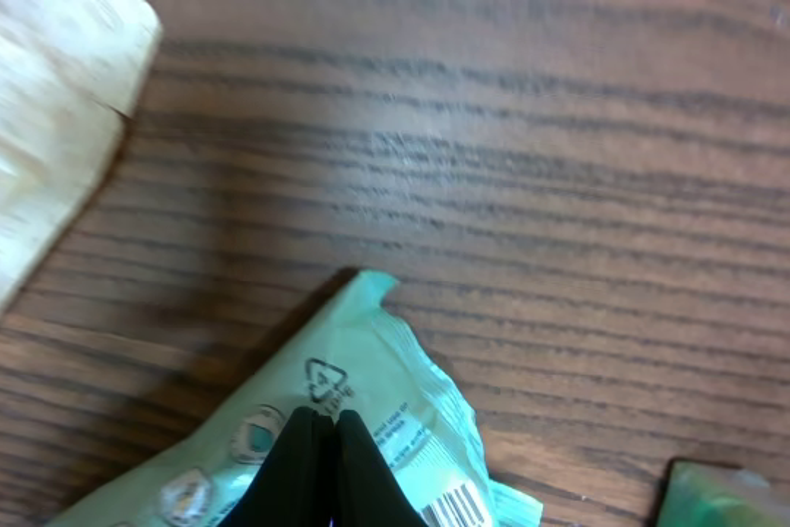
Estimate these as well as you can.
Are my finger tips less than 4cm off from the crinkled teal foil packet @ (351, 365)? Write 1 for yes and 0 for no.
1
